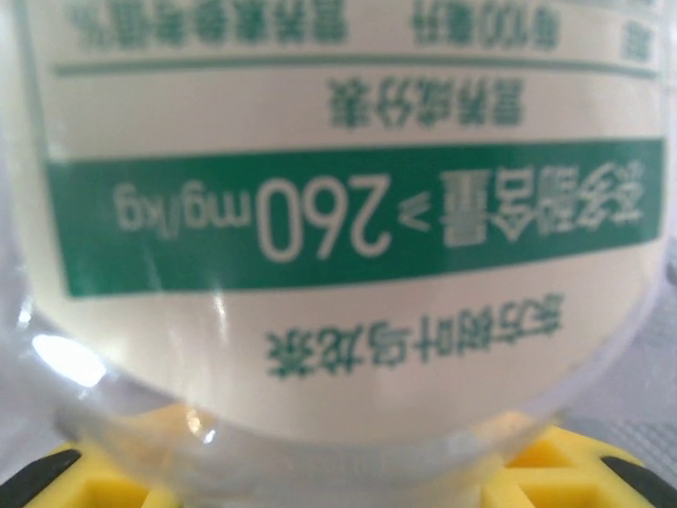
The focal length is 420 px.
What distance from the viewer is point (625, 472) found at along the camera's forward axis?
0.063 meters

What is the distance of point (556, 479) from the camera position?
0.060 meters

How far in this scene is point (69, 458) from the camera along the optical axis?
0.066m

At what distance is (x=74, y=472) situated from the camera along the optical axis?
62mm

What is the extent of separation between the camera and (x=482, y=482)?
0.057 meters

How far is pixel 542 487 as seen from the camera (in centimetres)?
5.8

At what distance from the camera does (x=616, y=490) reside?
5.9cm

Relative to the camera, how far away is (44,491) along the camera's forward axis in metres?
0.058
